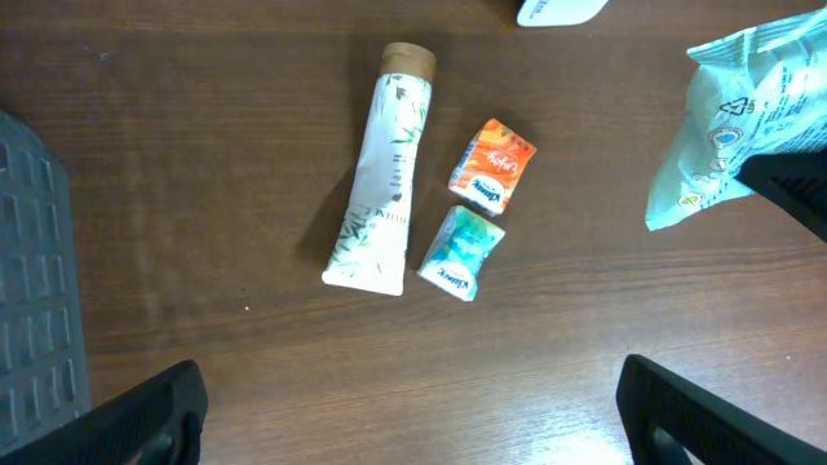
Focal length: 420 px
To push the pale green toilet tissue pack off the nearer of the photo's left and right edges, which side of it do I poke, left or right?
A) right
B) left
B
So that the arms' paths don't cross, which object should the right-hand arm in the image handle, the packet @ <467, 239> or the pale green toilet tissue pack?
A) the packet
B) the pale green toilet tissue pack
B
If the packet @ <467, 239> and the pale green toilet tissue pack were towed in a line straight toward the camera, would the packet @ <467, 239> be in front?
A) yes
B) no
B
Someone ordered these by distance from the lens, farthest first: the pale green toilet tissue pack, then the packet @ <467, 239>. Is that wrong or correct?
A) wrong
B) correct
A
